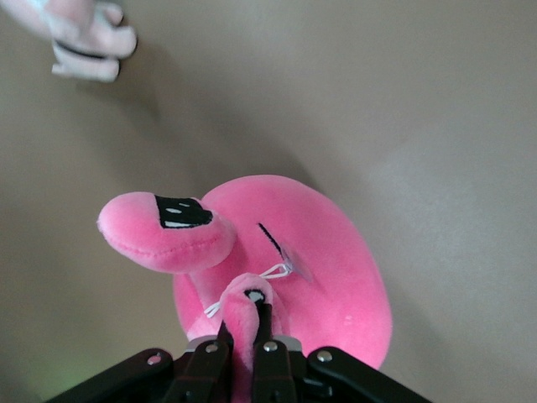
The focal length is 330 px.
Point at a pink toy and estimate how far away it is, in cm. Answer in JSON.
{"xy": [263, 232], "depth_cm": 19.5}
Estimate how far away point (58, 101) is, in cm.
56.0
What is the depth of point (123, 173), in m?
0.529
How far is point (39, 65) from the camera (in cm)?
56.7
